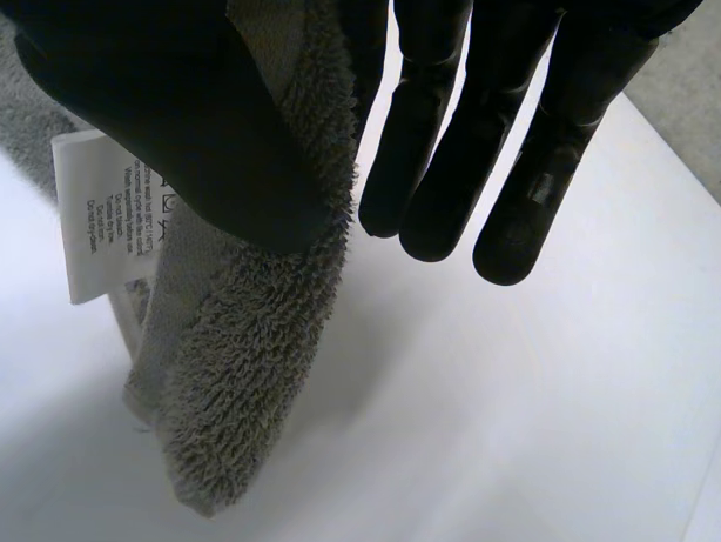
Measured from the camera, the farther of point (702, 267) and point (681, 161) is point (681, 161).
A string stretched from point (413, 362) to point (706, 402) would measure 28 cm.
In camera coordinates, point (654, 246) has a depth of 45 cm.
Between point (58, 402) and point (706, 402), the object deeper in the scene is point (706, 402).
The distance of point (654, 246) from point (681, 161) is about 23 cm.
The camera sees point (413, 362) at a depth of 25 cm.
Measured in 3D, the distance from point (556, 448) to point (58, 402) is 26 cm.
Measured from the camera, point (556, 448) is 27 cm away.
